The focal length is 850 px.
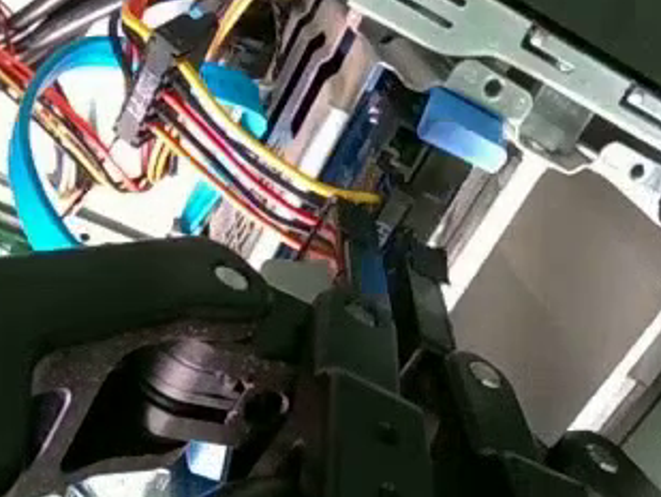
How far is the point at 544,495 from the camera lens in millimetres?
94

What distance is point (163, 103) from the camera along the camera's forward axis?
0.162 m

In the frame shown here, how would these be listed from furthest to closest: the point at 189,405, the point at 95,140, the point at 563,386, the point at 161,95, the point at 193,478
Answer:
the point at 95,140, the point at 563,386, the point at 193,478, the point at 161,95, the point at 189,405

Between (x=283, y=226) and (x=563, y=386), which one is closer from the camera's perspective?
(x=283, y=226)

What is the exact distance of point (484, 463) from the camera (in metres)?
0.103

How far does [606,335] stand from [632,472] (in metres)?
0.105

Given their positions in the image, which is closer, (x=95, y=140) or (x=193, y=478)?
(x=193, y=478)

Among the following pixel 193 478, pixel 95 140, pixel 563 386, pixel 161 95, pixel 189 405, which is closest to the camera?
pixel 189 405

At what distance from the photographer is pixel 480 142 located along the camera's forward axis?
6.26 inches

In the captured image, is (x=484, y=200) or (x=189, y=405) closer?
(x=189, y=405)

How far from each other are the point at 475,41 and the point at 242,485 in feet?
0.298

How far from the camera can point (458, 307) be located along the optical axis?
1.028 ft

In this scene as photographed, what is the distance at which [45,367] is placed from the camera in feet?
0.269

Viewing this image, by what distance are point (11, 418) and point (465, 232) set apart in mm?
124

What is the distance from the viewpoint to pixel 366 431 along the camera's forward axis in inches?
3.54

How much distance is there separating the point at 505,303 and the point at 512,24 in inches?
5.90

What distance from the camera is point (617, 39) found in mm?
145

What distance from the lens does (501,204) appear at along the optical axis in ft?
0.577

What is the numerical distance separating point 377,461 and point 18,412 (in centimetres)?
3.5

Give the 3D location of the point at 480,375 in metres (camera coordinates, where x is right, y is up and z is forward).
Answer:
(0.022, -0.019, 0.125)

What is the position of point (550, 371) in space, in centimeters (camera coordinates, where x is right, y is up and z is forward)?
(6.2, -3.5, 23.9)

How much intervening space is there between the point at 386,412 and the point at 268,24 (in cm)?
20.0

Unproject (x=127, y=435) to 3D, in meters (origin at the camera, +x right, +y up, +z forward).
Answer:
(-0.025, -0.024, 0.104)
